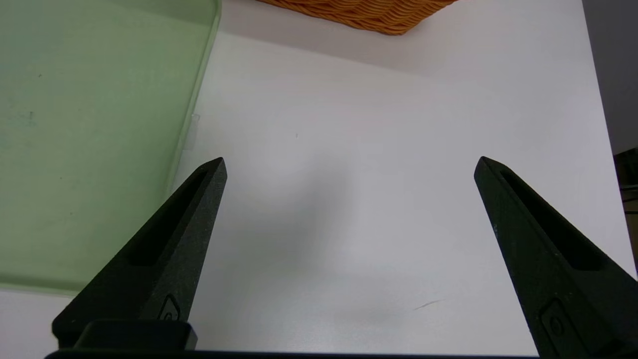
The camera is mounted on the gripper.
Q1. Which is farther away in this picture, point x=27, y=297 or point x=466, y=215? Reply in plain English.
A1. My answer is point x=466, y=215.

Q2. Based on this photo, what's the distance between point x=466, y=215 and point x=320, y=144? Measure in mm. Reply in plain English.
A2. ~137 mm

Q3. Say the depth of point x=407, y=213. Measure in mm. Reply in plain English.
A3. Roughly 263 mm.

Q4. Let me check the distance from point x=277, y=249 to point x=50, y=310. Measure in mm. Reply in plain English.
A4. It's about 143 mm.

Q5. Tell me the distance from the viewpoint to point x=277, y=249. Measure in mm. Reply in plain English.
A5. Around 234 mm.

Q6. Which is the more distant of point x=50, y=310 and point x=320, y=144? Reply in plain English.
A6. Point x=320, y=144 lies farther out.

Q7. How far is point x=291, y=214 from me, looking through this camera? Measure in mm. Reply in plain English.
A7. The depth is 245 mm.

